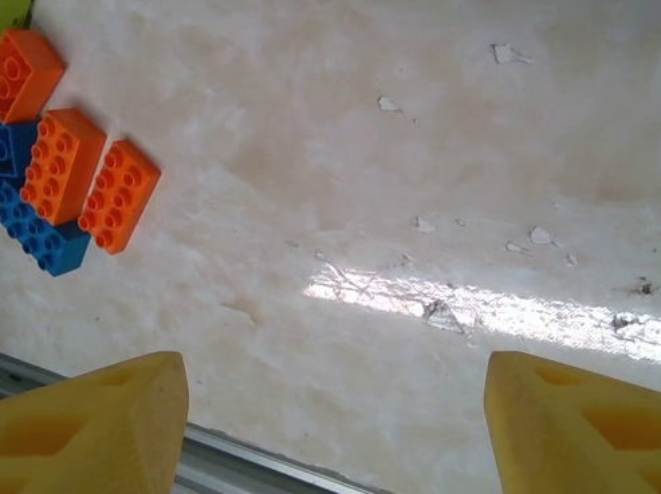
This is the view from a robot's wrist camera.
Taking the orange lego located at (128, 178) as the fixed target, in which direction, right or left, must the orange brick located at (24, 71) travel within the frame?
Answer:
right
To head to the orange lego located at (128, 178), should the orange brick located at (24, 71) move down or up in the image?
Answer:
down
